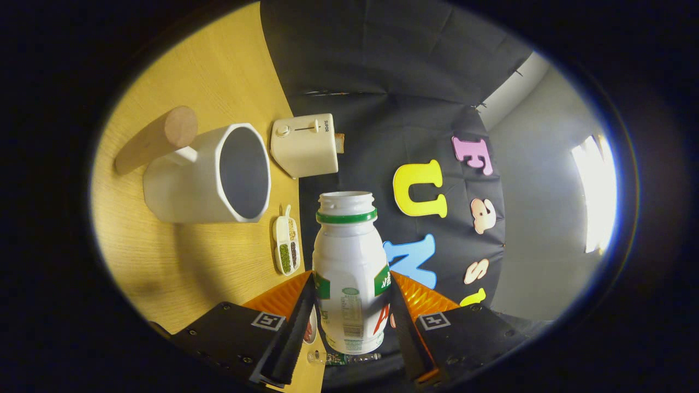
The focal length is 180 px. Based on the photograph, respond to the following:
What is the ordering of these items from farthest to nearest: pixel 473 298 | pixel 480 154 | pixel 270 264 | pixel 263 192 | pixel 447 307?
pixel 480 154
pixel 473 298
pixel 270 264
pixel 263 192
pixel 447 307

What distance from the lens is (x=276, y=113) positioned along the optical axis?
48.2 cm

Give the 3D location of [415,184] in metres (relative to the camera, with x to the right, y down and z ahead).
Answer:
(0.327, -0.116, 0.904)

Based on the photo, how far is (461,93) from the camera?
99.8cm

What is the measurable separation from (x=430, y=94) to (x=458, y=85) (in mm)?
274

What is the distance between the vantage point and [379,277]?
0.108 meters

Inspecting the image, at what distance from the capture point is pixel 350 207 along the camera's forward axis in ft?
0.344

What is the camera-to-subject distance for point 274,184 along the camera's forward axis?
17.40 inches

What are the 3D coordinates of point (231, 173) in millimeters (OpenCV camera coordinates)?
(-106, -30, 128)

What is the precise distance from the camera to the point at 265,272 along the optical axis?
0.293m

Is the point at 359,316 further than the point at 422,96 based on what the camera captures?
No

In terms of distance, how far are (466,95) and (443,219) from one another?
4.104 feet

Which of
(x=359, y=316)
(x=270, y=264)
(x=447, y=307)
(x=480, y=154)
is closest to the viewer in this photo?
(x=447, y=307)

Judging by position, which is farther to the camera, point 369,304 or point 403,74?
point 403,74

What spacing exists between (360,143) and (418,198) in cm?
46.5

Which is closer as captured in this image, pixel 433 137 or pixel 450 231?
pixel 450 231

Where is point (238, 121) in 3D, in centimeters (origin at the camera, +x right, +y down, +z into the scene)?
(-22.6, -18.5, 26.3)

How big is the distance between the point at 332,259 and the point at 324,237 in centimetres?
1.7

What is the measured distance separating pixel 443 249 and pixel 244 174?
37.55 inches

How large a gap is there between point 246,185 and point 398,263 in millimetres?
804

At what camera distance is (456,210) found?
893 millimetres

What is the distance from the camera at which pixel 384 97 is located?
107.2 centimetres

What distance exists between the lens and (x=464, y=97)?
1035mm
